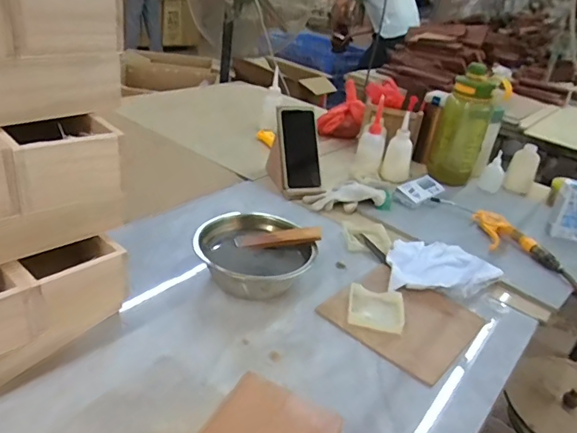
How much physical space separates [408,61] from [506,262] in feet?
5.359

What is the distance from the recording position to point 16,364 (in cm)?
50.5

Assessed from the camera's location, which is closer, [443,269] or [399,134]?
[443,269]

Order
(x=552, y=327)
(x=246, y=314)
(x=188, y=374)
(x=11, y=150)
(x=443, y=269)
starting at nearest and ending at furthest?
(x=11, y=150), (x=188, y=374), (x=246, y=314), (x=443, y=269), (x=552, y=327)

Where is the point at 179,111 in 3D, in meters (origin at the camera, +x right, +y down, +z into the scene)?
(-0.287, -0.276, 1.269)

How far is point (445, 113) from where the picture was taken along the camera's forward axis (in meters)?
1.151

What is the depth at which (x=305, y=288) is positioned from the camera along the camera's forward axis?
0.713 metres

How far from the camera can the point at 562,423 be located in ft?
3.828

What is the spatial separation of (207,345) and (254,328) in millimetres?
67

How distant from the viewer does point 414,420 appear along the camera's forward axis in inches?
20.60

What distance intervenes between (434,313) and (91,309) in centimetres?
46.8

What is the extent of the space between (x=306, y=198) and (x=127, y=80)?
2069 millimetres

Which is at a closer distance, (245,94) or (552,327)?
(245,94)

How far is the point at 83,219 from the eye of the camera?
0.497 metres

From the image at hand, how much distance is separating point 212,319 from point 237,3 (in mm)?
1560

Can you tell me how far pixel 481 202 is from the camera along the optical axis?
111.7cm

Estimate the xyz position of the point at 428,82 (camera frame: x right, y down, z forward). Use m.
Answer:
(0.653, -0.627, 2.247)

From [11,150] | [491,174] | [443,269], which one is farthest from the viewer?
[491,174]

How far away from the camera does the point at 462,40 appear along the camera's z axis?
2.217 m

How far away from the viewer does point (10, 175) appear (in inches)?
16.12

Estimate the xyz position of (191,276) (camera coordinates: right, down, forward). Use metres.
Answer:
(-0.141, 0.087, 0.704)

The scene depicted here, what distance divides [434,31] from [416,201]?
5.286 feet

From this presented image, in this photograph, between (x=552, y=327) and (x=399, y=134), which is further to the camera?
(x=552, y=327)
